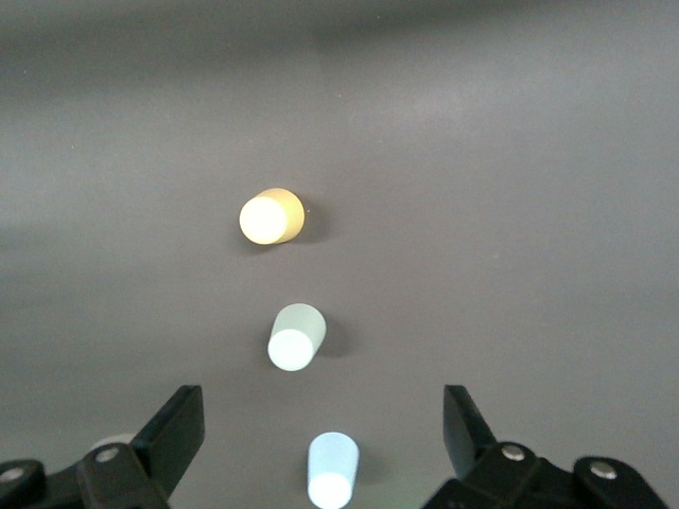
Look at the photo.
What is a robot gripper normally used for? It is used to grasp, hold and move objects.
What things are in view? Yellow, pale green and pale blue cylinders, and black gripper fingers
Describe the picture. Three pastel cylindrical objects sit in a rough line on a plain grey surface, with two black gripper fingers at the bottom corners.
What's the distance to the point at 450,108 from the camera position? In this image, the depth of the point at 450,108 is roughly 54.4 cm.
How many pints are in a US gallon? Eight pints
Estimate the real-world distance between the blue cup near 333,470 and the point at 516,400. In the real scene, the blue cup near 333,470 and the point at 516,400 are separated by 29.0 cm, point to point.
Determine whether the blue cup near 333,470 is located at a distance greater than 30 cm from the camera. Yes
